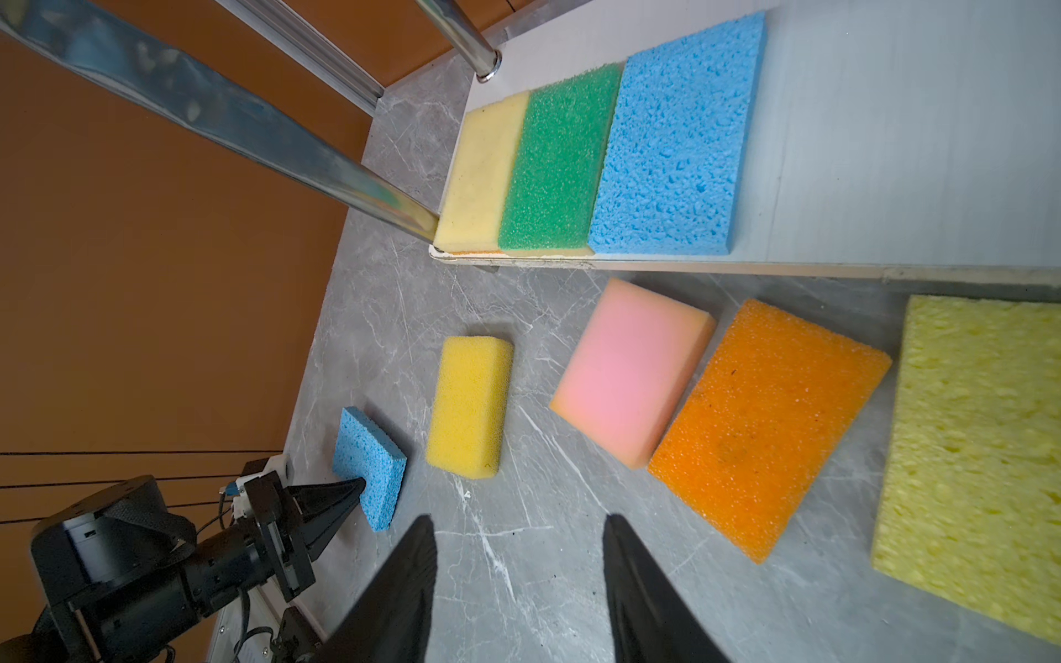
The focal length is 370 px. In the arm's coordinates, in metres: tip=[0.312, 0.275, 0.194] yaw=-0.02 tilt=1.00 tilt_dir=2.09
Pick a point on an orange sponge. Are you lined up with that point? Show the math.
Orange sponge: pixel (790, 380)
Spot straight below the gripper: (687, 491)
Gap right in the image ~ 0.059 m
Gap up in the image ~ 0.052 m
Image right, in the arm's axes = (cos(yaw), sin(yaw)) = (cos(-0.02), sin(-0.02)) = (1.000, -0.020)
Image up, in the arm's axes = (-sin(yaw), cos(yaw)) = (0.020, 1.000)
Move = gap right * image right + gap up * image up = 0.059 * (1.000, -0.020) + 0.052 * (0.020, 1.000) = (0.060, 0.051) m
New position = tip + move = (0.312, 0.275) + (0.060, 0.051) = (0.372, 0.326) m
Distance to move = sqrt(0.060**2 + 0.051**2) = 0.079 m
Lined up (within 0.02 m)? 0.079 >= 0.02, so no
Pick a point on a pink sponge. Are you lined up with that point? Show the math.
Pink sponge: pixel (646, 337)
Spot straight below the gripper: (687, 491)
Gap right in the image ~ -0.010 m
Gap up in the image ~ 0.086 m
Image right, in the arm's axes = (cos(yaw), sin(yaw)) = (cos(-0.02), sin(-0.02)) = (1.000, -0.020)
Image up, in the arm's axes = (-sin(yaw), cos(yaw)) = (0.020, 1.000)
Move = gap right * image right + gap up * image up = -0.010 * (1.000, -0.020) + 0.086 * (0.020, 1.000) = (-0.008, 0.086) m
New position = tip + move = (0.312, 0.275) + (-0.008, 0.086) = (0.304, 0.361) m
Distance to move = sqrt((-0.008)**2 + 0.086**2) = 0.086 m
Lined up (within 0.02 m)? 0.086 >= 0.02, so no
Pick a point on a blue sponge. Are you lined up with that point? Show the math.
Blue sponge: pixel (687, 93)
Spot straight below the gripper: (687, 491)
Gap right in the image ~ 0.044 m
Gap up in the image ~ 0.196 m
Image right, in the arm's axes = (cos(yaw), sin(yaw)) = (cos(-0.02), sin(-0.02)) = (1.000, -0.020)
Image up, in the arm's axes = (-sin(yaw), cos(yaw)) = (0.020, 1.000)
Move = gap right * image right + gap up * image up = 0.044 * (1.000, -0.020) + 0.196 * (0.020, 1.000) = (0.048, 0.195) m
New position = tip + move = (0.312, 0.275) + (0.048, 0.195) = (0.360, 0.470) m
Distance to move = sqrt(0.048**2 + 0.195**2) = 0.201 m
Lined up (within 0.02 m)? 0.201 >= 0.02, so no
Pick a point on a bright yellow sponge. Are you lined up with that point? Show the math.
Bright yellow sponge: pixel (477, 357)
Spot straight below the gripper: (687, 491)
Gap right in the image ~ -0.161 m
Gap up in the image ~ 0.097 m
Image right, in the arm's axes = (cos(yaw), sin(yaw)) = (cos(-0.02), sin(-0.02)) = (1.000, -0.020)
Image up, in the arm's axes = (-sin(yaw), cos(yaw)) = (0.020, 1.000)
Move = gap right * image right + gap up * image up = -0.161 * (1.000, -0.020) + 0.097 * (0.020, 1.000) = (-0.159, 0.100) m
New position = tip + move = (0.312, 0.275) + (-0.159, 0.100) = (0.153, 0.375) m
Distance to move = sqrt((-0.159)**2 + 0.100**2) = 0.188 m
Lined up (within 0.02 m)? 0.188 >= 0.02, so no
